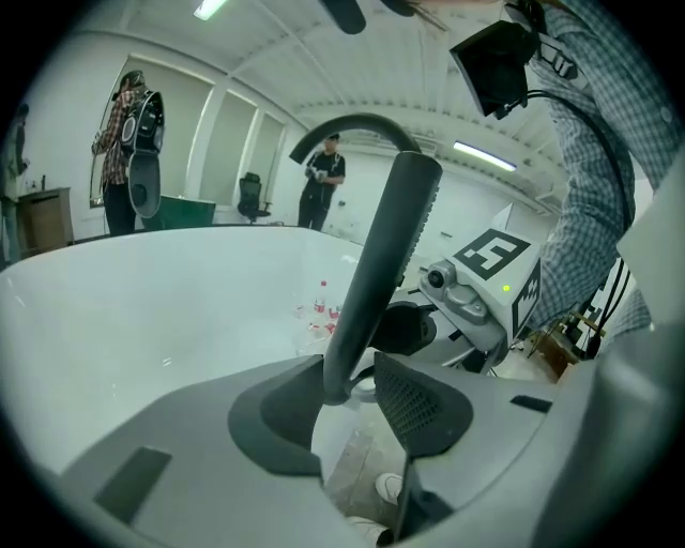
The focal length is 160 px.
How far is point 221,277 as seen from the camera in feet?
1.993

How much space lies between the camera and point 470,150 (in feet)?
7.196

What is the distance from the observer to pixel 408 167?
3.34 inches

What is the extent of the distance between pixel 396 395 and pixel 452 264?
0.114 meters

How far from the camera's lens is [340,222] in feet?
13.293

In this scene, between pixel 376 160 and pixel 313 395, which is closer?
pixel 313 395

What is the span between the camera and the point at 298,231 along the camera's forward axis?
39.81 inches

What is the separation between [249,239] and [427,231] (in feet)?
13.324

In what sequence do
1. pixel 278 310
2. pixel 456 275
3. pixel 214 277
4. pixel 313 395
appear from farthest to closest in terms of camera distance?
pixel 278 310
pixel 214 277
pixel 456 275
pixel 313 395

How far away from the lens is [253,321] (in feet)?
2.545

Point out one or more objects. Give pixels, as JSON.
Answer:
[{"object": "tub", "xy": [161, 310]}]

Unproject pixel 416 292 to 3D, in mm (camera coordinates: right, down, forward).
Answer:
(74, 17, 162)

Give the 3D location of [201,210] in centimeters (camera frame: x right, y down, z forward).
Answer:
(-202.1, -92.5, 173.5)

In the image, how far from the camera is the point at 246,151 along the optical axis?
2.291m

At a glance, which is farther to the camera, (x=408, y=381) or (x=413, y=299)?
(x=413, y=299)

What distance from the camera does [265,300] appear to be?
0.857 metres

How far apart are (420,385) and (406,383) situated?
0.013 metres

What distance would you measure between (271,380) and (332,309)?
979 mm
